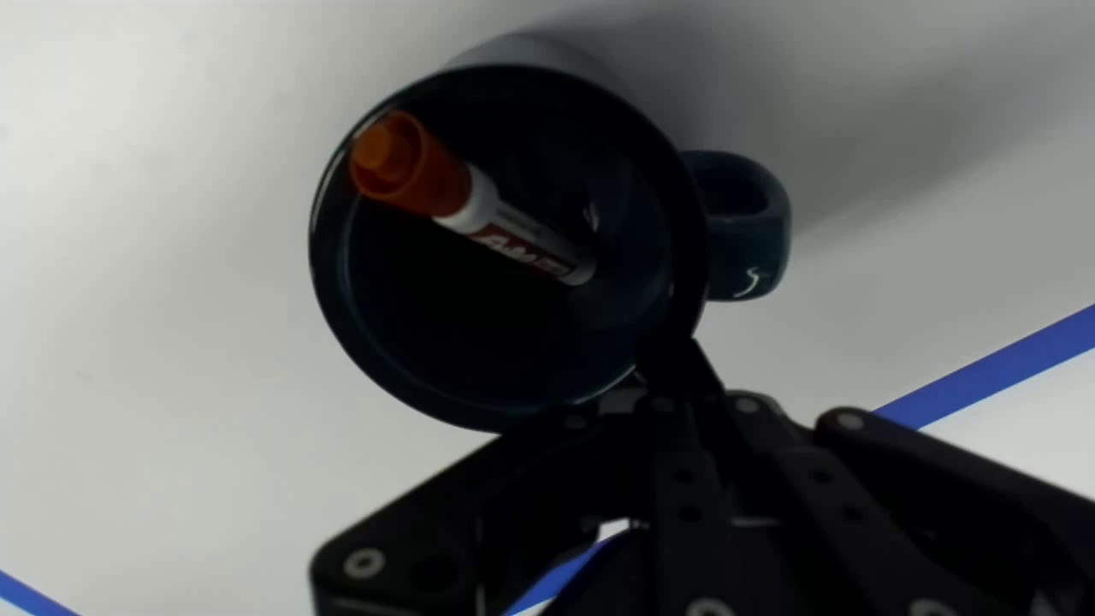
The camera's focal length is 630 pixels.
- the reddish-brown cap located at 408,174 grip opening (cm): 1.7
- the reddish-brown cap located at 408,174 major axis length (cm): 2.7
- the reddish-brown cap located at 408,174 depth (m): 0.129
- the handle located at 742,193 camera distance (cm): 19.0
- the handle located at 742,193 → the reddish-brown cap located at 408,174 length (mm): 107
